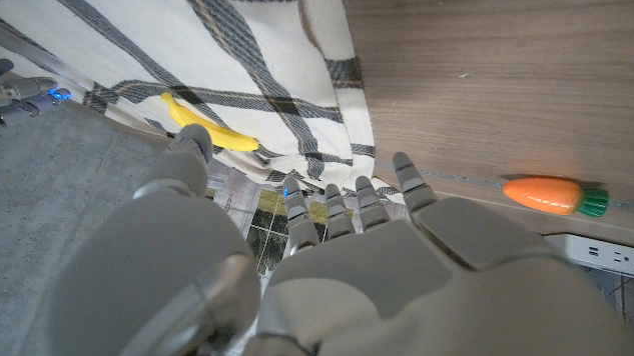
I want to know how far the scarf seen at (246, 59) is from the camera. 23.1 centimetres
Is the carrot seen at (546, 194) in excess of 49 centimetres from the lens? no
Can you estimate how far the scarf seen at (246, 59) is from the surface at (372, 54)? 12.7 centimetres
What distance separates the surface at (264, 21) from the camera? 18.2 centimetres
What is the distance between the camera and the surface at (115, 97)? 41.8 centimetres
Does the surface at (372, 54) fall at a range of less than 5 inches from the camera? no
